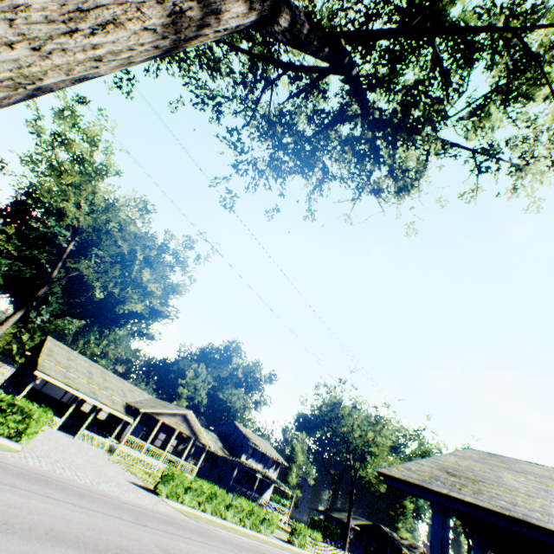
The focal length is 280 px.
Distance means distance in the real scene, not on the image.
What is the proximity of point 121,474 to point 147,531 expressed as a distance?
11.0m

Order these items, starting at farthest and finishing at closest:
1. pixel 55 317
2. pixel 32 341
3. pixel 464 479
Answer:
pixel 32 341 > pixel 55 317 > pixel 464 479

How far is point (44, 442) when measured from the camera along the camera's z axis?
18.9 m

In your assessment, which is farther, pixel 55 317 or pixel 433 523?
pixel 55 317

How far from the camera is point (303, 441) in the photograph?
77250 millimetres

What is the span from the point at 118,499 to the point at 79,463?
5507 millimetres

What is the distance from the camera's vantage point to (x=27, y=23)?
4.00 ft

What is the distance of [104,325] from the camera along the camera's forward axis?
62.9m

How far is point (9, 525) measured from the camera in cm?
794

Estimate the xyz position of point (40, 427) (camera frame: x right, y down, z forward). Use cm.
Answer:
(-1408, 893, 1647)

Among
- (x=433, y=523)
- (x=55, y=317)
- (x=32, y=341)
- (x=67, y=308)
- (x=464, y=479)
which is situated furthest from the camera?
(x=32, y=341)

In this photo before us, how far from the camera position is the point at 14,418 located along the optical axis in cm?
1552

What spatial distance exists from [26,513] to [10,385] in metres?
28.0

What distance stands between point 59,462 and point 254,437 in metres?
42.0

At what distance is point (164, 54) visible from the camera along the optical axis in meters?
1.99

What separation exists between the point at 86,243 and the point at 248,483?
51246 mm

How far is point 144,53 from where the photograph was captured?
5.80 ft

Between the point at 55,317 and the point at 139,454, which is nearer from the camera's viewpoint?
the point at 139,454

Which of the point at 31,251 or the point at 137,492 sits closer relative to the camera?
the point at 137,492

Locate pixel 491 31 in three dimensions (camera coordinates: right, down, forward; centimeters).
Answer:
(364, -417, 470)

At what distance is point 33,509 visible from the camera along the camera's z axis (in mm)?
9484

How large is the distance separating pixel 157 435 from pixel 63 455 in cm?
1878

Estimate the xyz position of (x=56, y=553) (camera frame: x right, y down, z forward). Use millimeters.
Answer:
(-6179, 7757, 7770)
